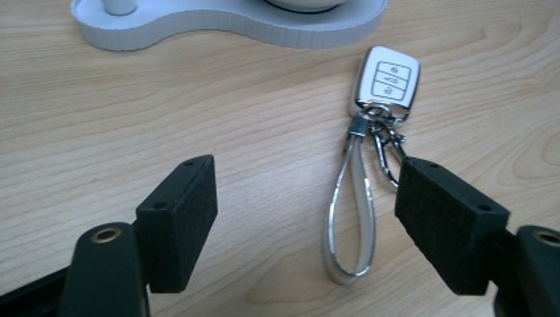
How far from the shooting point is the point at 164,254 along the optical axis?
7.1cm

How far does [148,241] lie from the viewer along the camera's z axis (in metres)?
0.069

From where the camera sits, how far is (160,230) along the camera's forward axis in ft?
0.226

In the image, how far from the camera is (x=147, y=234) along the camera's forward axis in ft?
0.226

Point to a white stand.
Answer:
(225, 23)

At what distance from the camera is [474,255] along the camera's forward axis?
73 millimetres

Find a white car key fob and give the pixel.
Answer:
(387, 78)

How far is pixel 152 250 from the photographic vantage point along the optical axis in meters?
0.070

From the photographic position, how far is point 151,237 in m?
0.069
